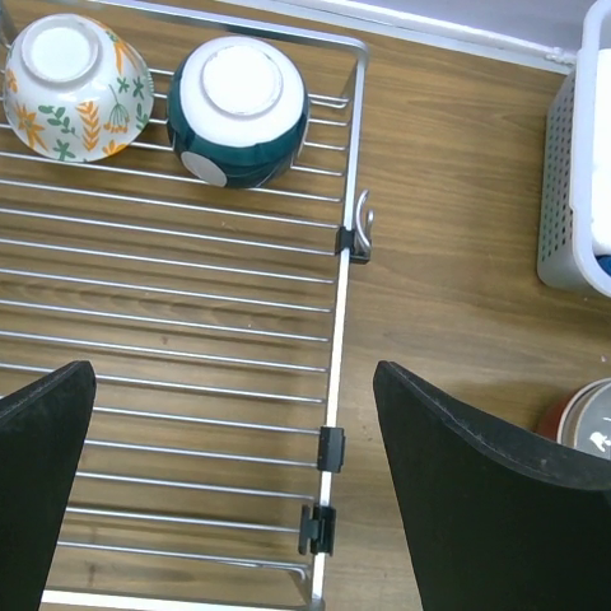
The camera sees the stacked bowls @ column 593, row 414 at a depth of 355 millimeters.
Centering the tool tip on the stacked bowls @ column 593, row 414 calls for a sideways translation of 251 millimeters to the right.
